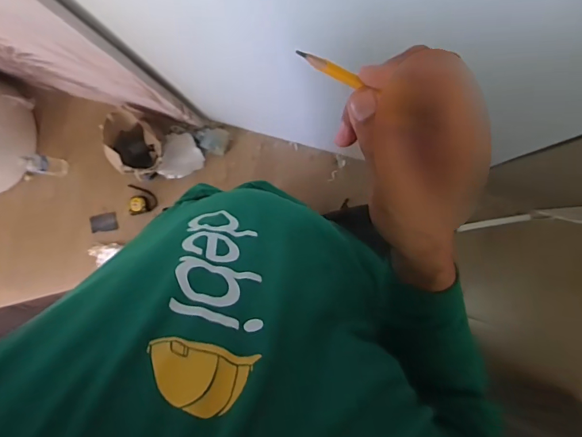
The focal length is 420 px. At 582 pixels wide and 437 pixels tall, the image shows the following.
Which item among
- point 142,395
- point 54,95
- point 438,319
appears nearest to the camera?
point 142,395

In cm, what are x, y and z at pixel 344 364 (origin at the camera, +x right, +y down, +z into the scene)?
(3.8, 10.4, 30.1)

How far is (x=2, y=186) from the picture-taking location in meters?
1.515

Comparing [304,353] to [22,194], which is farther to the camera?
[22,194]

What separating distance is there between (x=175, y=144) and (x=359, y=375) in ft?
4.414

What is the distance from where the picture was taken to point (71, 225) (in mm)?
1539

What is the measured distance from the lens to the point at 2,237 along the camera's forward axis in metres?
1.570

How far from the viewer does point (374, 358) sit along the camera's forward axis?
1.124 ft

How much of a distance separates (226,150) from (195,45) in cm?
56.3

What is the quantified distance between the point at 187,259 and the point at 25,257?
154.4 cm

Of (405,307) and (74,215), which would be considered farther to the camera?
(74,215)

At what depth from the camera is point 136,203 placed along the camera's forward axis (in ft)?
4.859

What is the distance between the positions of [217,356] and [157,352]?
3.5 cm

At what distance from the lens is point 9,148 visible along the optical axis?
4.784 ft

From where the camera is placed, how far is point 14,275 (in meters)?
1.553

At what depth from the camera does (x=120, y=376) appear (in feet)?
0.631

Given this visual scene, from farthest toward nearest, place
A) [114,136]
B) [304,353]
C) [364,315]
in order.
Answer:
[114,136] > [364,315] > [304,353]

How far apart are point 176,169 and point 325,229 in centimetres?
112.1

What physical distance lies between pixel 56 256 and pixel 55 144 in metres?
0.415

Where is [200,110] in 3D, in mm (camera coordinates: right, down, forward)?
(-272, -326, 1270)

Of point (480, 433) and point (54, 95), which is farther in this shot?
point (54, 95)

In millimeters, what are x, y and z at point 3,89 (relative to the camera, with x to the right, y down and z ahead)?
(-937, -419, 1378)

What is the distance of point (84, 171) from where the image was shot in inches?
60.26
